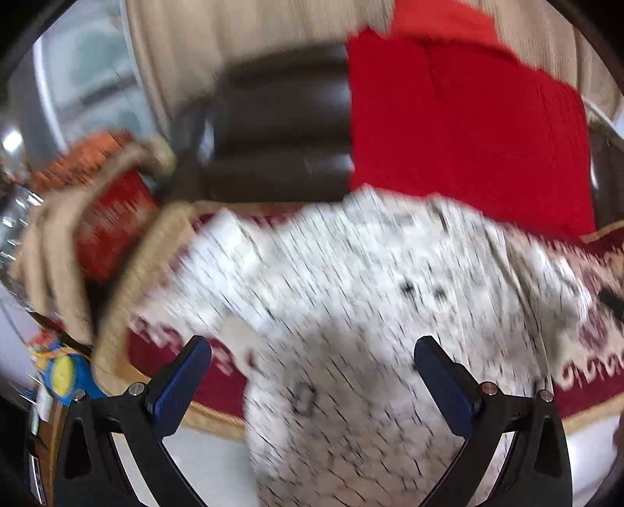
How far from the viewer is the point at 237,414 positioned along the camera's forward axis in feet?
0.975

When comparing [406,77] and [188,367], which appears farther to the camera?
[406,77]

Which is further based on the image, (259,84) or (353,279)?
(259,84)

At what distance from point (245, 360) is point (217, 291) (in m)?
0.107

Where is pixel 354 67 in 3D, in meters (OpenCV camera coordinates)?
(0.114, -0.522, 0.456)

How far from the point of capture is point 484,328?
0.892 feet

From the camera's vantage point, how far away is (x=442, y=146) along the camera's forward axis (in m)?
0.459

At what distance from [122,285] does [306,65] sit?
0.770 meters

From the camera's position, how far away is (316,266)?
38.1cm

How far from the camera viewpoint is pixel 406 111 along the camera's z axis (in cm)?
46.3

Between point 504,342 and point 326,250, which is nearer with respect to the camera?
point 504,342

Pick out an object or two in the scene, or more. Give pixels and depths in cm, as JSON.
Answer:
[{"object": "white coat", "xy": [351, 312], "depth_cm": 32.9}]

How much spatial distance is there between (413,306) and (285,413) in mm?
227

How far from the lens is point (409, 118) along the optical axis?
0.467m

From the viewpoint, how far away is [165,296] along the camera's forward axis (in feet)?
1.476

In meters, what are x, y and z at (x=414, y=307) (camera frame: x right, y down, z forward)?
(0.149, 0.058, 0.318)

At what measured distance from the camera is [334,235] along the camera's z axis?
41.4cm

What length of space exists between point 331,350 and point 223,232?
0.225 meters
